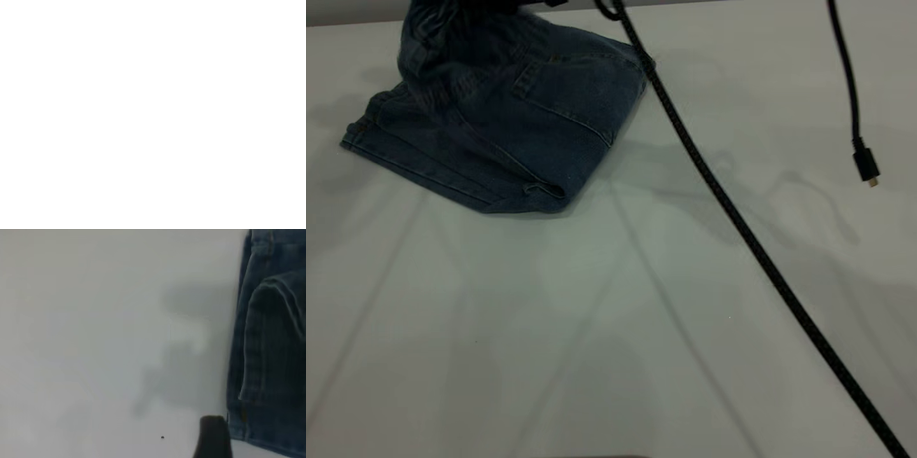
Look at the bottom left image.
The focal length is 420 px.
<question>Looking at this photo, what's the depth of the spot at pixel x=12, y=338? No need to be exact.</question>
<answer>Depth: 0.40 m.</answer>
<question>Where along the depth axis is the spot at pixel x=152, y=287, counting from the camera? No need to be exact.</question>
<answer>The spot at pixel x=152, y=287 sits about 0.38 m away.</answer>
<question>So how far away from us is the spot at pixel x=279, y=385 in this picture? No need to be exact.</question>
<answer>Maybe 0.35 m.</answer>
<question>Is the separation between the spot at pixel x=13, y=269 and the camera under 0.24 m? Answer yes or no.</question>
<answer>no</answer>
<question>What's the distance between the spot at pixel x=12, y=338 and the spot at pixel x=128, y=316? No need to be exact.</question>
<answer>I'd say 0.11 m.</answer>
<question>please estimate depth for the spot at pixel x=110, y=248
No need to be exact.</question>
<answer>About 0.39 m from the camera.</answer>
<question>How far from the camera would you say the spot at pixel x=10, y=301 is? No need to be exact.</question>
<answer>Maybe 0.40 m.</answer>
